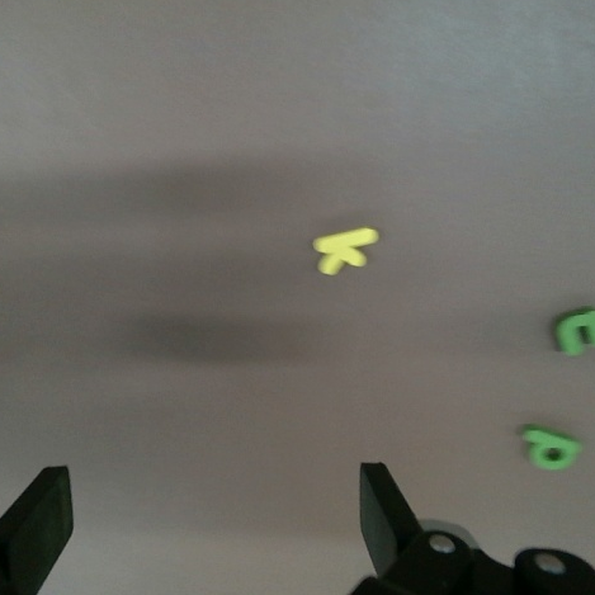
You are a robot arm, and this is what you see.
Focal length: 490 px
To point the jaws dead-on at the green n-shaped letter near (580, 327), how much should they move horizontally and vertically in the gripper's frame? Answer in mm.
Answer: Shift it 205 mm to the right and 25 mm up.
How deep is the green n-shaped letter near (580, 327) relative to the fingertips, in the gripper's pointing direction? Answer in mm.
Answer: I'd say 121 mm.
How far is the green d-shaped letter near (552, 452) in front of your fingers, counting only the direction they point? Answer in mm.
Answer: I'd say 140 mm.
